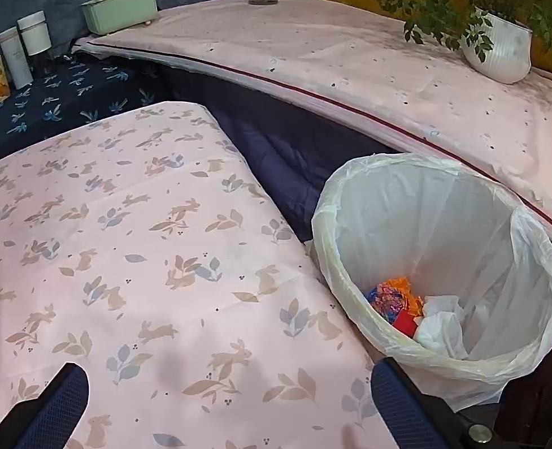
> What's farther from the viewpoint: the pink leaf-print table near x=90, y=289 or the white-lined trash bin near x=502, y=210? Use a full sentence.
Given the pink leaf-print table near x=90, y=289 and the white-lined trash bin near x=502, y=210, the farther one from the lens is the white-lined trash bin.
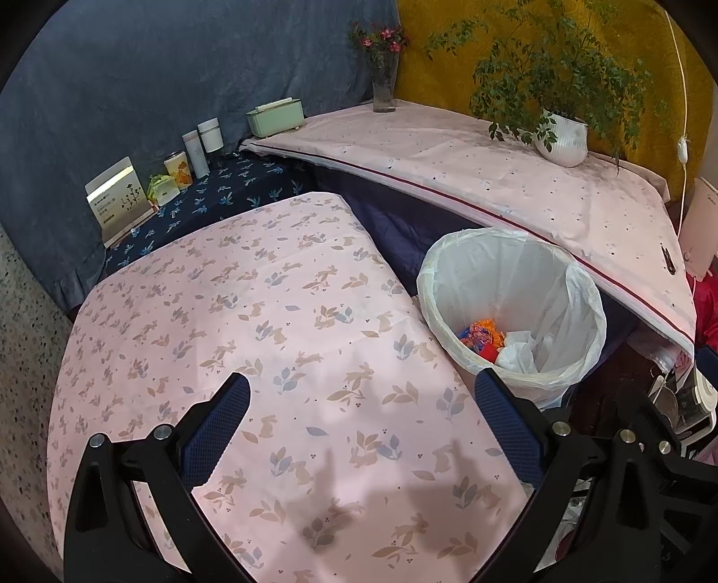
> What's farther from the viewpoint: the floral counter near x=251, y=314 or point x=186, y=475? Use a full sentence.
Given the floral counter near x=251, y=314 and point x=186, y=475, the farther one from the lens is the floral counter near x=251, y=314.
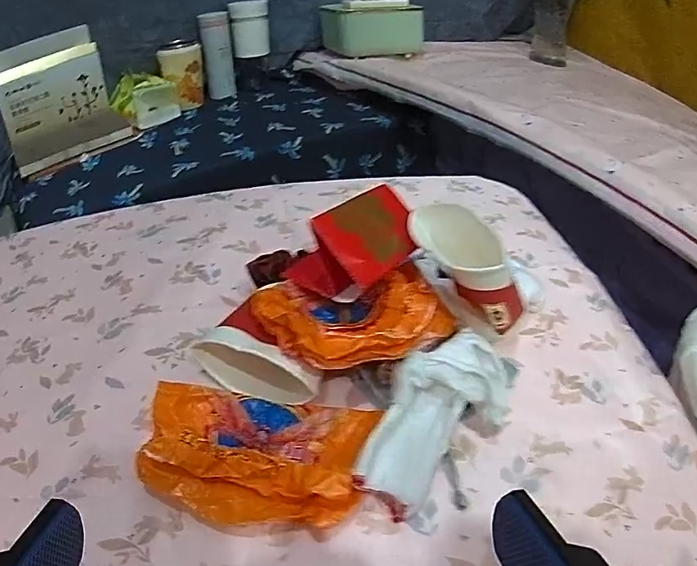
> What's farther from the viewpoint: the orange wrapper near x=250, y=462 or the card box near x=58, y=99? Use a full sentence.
Given the orange wrapper near x=250, y=462 and the card box near x=58, y=99, the farther one from the lens is the card box.
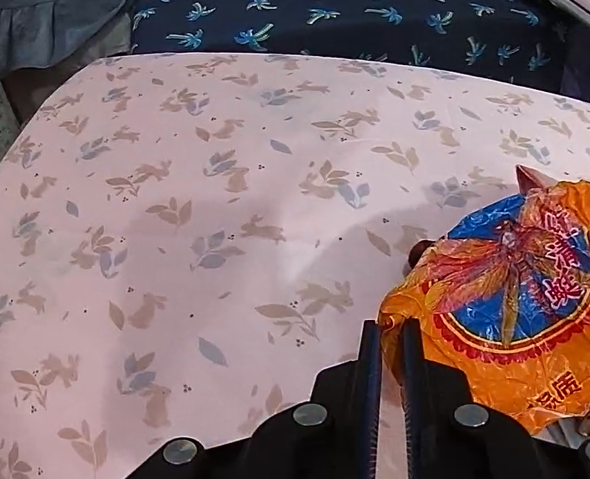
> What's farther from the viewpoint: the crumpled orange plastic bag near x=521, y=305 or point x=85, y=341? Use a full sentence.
Given the crumpled orange plastic bag near x=521, y=305 and point x=85, y=341, the farther one from the lens is point x=85, y=341.
